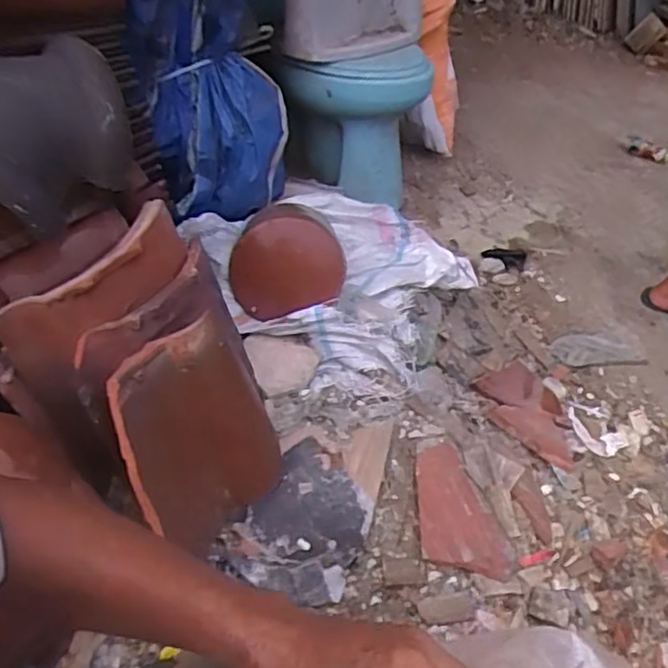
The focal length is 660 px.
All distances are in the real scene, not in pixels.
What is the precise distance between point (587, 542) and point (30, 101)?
0.988 m

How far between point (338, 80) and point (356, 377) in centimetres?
62.9

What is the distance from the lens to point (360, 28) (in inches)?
53.37

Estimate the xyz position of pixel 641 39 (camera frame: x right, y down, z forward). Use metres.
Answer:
(1.099, -1.052, 2.340)

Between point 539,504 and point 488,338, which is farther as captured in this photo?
point 488,338

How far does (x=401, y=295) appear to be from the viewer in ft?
3.985

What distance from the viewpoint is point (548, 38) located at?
2392 millimetres

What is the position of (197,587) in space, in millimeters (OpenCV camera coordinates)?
(-78, 145, 375)

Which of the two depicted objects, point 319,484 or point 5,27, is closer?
point 5,27

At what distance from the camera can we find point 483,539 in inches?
37.83

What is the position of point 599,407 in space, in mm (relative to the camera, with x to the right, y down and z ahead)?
(508, 140, 1254)

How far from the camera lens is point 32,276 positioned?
82.0 cm

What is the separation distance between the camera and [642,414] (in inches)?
49.13

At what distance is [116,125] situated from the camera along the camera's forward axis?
802 millimetres

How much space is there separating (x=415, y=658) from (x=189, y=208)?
3.441 ft

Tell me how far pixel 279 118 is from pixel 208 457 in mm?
702

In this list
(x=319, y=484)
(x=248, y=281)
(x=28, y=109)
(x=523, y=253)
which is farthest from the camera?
(x=523, y=253)

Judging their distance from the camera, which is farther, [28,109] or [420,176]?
[420,176]

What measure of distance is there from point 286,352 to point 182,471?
328 millimetres

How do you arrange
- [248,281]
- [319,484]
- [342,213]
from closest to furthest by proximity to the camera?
[319,484]
[248,281]
[342,213]

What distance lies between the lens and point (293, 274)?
1.118m

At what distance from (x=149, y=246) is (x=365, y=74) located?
2.362ft

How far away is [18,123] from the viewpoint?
0.773 meters
